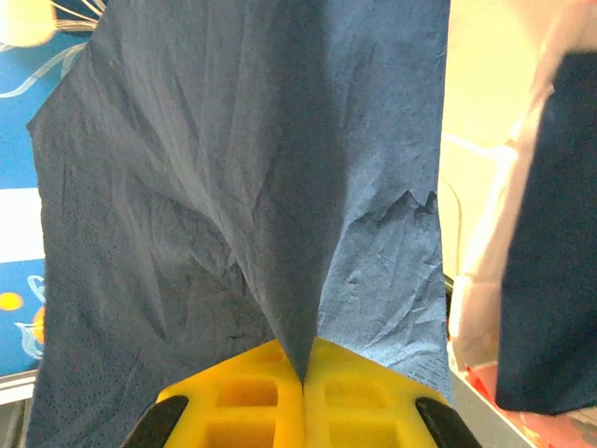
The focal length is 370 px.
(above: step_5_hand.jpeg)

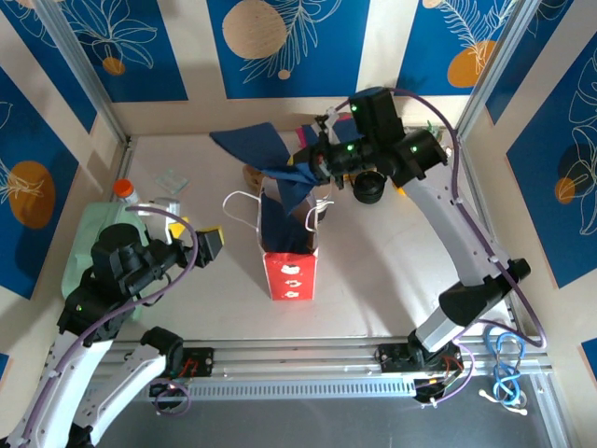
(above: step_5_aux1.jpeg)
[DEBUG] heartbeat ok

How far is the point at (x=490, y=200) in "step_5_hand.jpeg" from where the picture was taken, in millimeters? 199 millimeters.
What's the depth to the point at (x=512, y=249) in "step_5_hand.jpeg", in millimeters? 213 millimeters.
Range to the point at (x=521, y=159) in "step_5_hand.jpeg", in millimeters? 188 millimeters.
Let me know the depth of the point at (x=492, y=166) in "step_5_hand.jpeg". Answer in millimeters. 195 millimeters.
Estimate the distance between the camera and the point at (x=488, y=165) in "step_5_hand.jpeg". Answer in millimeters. 198 millimeters.
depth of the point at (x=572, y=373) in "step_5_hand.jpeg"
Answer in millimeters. 208 millimeters.
